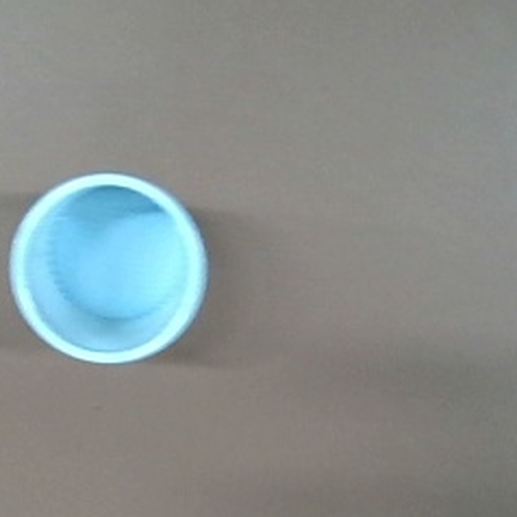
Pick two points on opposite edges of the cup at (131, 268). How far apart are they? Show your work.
Physical span: about 9.3 cm
Opposite edges: (11, 268), (205, 268)
Span in the image = 205 - 11 = 194 px
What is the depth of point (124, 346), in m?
0.423
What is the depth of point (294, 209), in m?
0.487
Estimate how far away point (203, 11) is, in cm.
46.2
